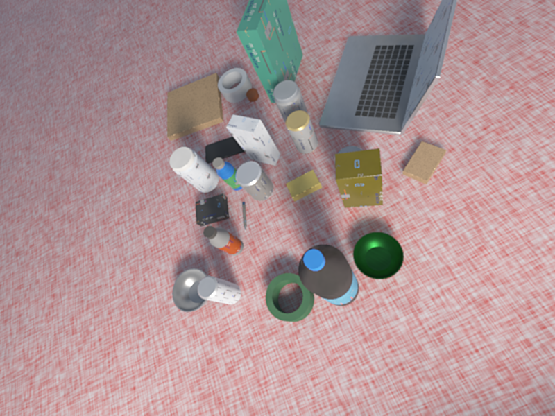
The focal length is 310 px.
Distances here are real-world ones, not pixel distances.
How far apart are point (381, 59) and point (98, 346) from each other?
3.906 ft

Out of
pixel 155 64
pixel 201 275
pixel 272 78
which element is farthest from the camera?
pixel 155 64

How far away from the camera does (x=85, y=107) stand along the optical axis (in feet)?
4.443

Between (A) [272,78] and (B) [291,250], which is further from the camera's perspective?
(A) [272,78]

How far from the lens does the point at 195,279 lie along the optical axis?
0.855m

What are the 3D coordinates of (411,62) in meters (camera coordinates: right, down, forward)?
(0.392, -0.426, 0.890)

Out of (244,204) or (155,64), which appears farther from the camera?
(155,64)

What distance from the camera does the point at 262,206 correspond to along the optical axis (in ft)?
2.897

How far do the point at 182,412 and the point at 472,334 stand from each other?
0.683 m

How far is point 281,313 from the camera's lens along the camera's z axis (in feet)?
2.321

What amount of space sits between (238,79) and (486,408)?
1.121 metres

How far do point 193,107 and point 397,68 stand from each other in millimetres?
686

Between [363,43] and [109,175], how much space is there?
1.002 m

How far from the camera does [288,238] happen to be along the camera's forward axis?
82.2cm

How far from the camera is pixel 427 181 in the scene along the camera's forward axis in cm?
74.6

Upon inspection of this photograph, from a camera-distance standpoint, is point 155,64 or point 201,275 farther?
point 155,64

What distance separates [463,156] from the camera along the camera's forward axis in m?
0.756

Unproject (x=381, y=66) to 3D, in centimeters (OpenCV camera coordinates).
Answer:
(31.4, -42.4, 91.7)

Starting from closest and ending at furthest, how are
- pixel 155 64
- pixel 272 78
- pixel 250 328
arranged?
pixel 250 328 < pixel 272 78 < pixel 155 64

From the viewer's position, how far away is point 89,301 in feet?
3.128

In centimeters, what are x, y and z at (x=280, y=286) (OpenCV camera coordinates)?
(0.8, 19.6, 76.1)

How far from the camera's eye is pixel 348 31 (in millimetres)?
1028

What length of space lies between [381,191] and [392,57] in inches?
18.82
